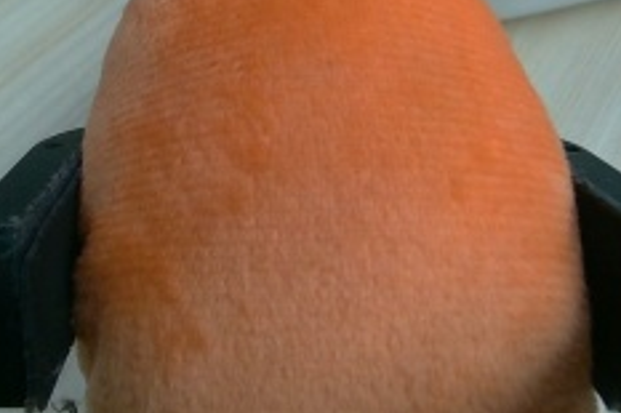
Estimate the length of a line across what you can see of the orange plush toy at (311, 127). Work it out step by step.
True span ≈ 6.0 cm
Endpoints: (89, 127), (553, 127)
Apparent span = 553 - 89 = 464 px
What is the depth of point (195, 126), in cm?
6.6
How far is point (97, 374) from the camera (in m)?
0.07
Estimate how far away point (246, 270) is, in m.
0.06
